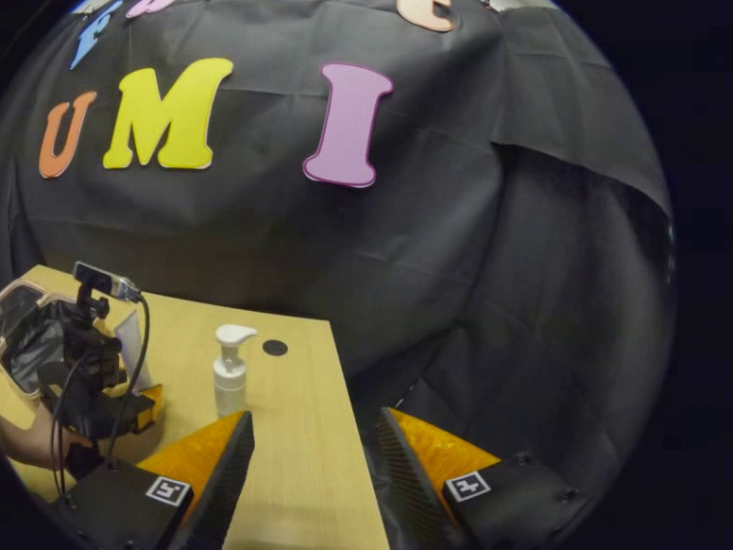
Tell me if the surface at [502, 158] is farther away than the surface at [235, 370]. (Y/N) Y
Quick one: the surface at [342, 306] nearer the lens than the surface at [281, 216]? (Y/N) N
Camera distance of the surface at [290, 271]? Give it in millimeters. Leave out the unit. 790
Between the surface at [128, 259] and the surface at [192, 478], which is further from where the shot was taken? surface at [128, 259]
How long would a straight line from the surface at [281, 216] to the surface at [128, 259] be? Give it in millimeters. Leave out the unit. 463
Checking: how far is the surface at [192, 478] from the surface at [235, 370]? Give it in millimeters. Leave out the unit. 326
